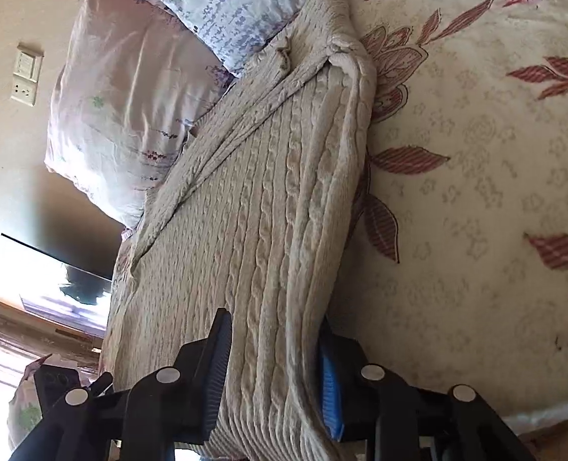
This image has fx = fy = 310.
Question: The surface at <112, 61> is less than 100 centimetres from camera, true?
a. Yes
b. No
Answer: a. Yes

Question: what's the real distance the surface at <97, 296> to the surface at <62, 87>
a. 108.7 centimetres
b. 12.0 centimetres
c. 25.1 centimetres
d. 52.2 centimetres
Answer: a. 108.7 centimetres

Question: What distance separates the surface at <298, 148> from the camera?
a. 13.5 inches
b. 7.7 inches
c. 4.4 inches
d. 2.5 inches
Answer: b. 7.7 inches

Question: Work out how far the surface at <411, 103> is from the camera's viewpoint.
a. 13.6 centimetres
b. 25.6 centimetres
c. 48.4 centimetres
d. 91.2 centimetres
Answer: a. 13.6 centimetres

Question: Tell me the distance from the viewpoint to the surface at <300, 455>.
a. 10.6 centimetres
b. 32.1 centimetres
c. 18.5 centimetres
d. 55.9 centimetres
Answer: a. 10.6 centimetres

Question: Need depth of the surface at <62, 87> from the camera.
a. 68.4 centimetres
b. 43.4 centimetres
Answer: b. 43.4 centimetres

